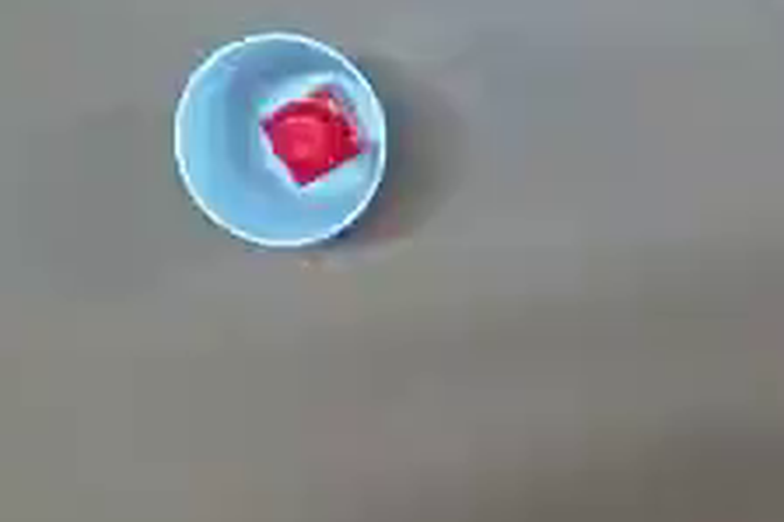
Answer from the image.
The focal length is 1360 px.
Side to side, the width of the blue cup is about 7.9 centimetres.
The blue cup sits 52.8 centimetres from the camera.
